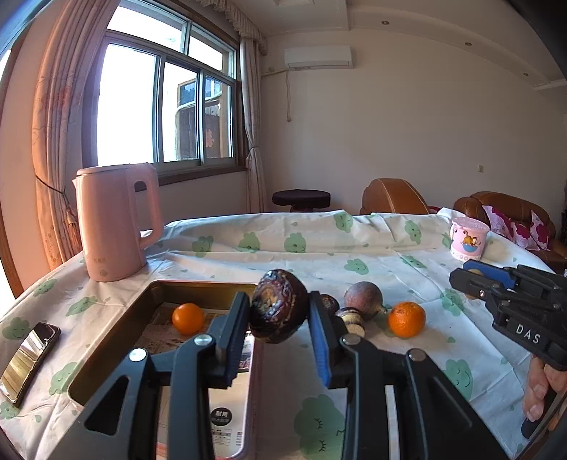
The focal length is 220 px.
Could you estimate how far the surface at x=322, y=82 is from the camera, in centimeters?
Approx. 216.7 centimeters

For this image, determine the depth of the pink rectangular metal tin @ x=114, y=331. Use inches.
Approx. 6.1 inches

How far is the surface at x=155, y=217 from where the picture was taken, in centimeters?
Approx. 37.6 centimeters

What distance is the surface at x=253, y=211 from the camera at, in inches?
Approx. 97.2 inches

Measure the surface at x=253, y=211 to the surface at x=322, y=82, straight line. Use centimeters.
Approx. 176.8 centimeters

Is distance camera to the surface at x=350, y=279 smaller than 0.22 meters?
No

